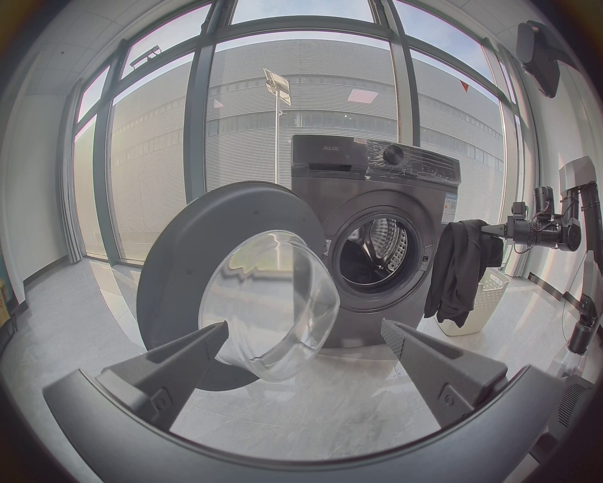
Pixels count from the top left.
**Question:** does the spot at (330, 169) sit further than 60 cm away from the lens
Answer in JSON.
**Answer:** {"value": false}

**Question:** please estimate depth for the spot at (294, 213)
Give it in centimetres. Answer in JSON.
**Answer:** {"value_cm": 32.1}

**Question:** I want to know how far the spot at (363, 319) is from the camera. Give it in centimetres. Answer in JSON.
**Answer:** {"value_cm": 59.3}

**Question:** Out of the spot at (260, 263) and the spot at (340, 349), which one is the farther away? Answer in JSON.
**Answer:** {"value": "spot at (340, 349)"}

**Question:** Say the depth of the spot at (428, 206). Give it in centimetres. Answer in JSON.
**Answer:** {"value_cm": 44.6}

**Question:** What's the z-distance of the spot at (267, 114) from the camera (centimetres)? Answer in JSON.
**Answer:** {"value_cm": 92.7}

**Question:** Estimate, in the real 3D scene, the distance from the spot at (267, 114) to the spot at (260, 263). Give it in centimetres. Answer in JSON.
**Answer:** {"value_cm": 113.0}

